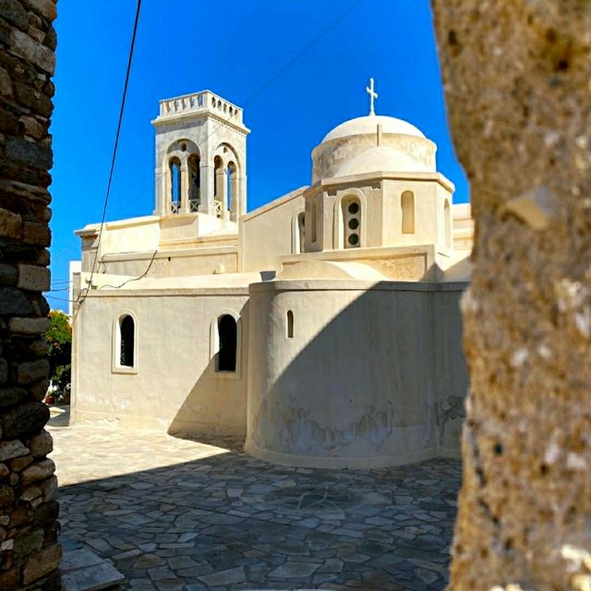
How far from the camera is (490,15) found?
3.36ft

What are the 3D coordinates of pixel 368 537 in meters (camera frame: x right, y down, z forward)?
(0.76, 2.53, 5.93)

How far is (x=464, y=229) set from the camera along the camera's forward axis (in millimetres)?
14898

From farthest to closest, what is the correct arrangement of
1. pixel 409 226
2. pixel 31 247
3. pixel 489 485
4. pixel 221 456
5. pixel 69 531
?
pixel 409 226 → pixel 221 456 → pixel 69 531 → pixel 31 247 → pixel 489 485

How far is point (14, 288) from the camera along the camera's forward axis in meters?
3.67

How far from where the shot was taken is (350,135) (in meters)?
15.3

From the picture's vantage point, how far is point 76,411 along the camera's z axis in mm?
13273

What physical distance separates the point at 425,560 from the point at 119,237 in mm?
15859

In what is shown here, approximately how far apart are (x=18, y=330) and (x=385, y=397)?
6.53 metres

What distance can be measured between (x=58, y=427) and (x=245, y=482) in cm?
684

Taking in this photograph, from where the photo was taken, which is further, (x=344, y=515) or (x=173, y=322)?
(x=173, y=322)

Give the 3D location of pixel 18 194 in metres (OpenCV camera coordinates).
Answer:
(-1.82, -0.66, 3.74)

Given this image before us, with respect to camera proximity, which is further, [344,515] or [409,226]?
[409,226]

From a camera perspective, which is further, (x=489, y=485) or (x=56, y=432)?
(x=56, y=432)

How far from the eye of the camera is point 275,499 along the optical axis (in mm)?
7309

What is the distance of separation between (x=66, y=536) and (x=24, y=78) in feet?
14.8

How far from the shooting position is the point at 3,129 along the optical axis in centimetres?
363

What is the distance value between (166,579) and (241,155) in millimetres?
22604

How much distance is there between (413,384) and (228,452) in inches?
137

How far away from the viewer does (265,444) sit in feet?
31.1

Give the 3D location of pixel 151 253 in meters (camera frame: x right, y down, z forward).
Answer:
(-4.40, -1.29, 17.44)

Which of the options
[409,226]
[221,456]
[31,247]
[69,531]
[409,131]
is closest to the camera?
[31,247]

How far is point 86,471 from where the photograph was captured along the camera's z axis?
29.1ft
